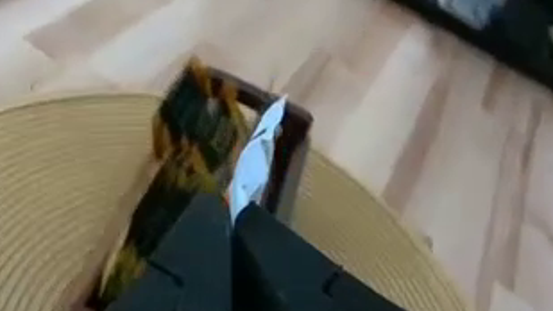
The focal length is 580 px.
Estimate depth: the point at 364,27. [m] Its depth is about 0.560 metres.
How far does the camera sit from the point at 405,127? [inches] 18.9 inches, roughly.
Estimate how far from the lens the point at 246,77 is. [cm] That's 44.4 centimetres.
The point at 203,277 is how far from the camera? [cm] Roughly 7.3 centimetres from the viewpoint.
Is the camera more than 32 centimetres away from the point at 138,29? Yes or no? Yes
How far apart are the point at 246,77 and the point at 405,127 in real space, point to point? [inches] About 5.3 inches.
